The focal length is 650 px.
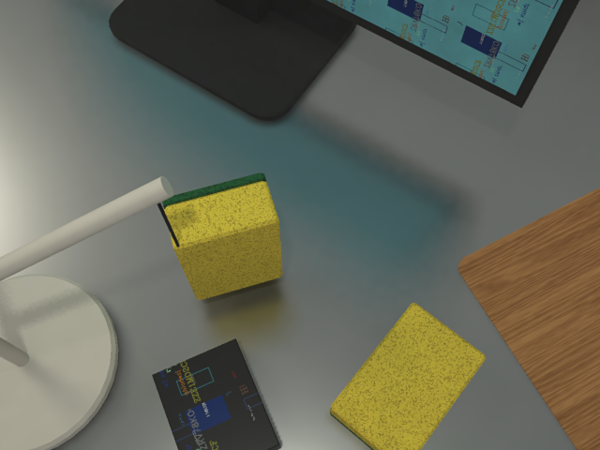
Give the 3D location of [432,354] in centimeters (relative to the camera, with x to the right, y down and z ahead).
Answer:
(10.3, 10.1, 50.1)

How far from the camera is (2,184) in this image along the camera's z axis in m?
0.60

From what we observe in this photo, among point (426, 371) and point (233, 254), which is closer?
point (233, 254)

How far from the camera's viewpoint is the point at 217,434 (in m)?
0.48

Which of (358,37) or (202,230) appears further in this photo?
(358,37)

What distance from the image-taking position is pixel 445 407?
0.48 meters

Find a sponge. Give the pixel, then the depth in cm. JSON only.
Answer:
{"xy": [407, 383], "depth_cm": 49.2}

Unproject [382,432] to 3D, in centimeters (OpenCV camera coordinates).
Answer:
(6.1, 15.3, 47.7)

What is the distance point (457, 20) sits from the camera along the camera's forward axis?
484 millimetres

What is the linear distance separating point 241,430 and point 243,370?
44 mm

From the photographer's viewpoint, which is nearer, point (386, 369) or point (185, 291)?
point (386, 369)

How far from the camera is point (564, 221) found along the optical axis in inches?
22.72

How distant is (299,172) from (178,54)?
177 millimetres

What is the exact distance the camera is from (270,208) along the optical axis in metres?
0.43

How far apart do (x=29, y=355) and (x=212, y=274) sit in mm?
171

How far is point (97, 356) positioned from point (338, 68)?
0.36m

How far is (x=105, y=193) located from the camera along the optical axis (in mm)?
592

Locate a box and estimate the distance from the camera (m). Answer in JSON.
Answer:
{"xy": [215, 403], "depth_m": 0.488}

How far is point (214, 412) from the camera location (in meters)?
0.49
